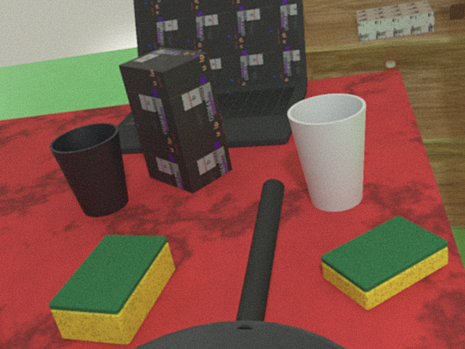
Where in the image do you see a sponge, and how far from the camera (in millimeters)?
[113,289], 516 millimeters

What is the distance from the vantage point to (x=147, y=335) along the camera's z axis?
0.516m

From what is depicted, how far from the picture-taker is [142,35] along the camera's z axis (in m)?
1.044

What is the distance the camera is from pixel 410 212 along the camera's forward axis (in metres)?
0.608

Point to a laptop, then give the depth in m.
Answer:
[240, 61], 0.996 m

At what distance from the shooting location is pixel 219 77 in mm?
1010

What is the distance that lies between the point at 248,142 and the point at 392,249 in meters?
0.343

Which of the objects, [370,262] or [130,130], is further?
[130,130]

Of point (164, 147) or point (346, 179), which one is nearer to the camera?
point (346, 179)

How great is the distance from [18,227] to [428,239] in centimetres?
49.2

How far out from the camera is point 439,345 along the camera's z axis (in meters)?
0.445

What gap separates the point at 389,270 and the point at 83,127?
427mm

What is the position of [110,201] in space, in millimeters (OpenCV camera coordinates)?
(-149, 33, 715)

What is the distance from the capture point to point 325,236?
59.8 cm

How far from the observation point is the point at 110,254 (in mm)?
567

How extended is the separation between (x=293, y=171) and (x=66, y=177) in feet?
0.908

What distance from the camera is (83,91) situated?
4.176 m

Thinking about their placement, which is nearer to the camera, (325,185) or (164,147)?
(325,185)

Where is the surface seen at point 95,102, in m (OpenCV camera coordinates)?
(-0.908, -0.474, 3.899)
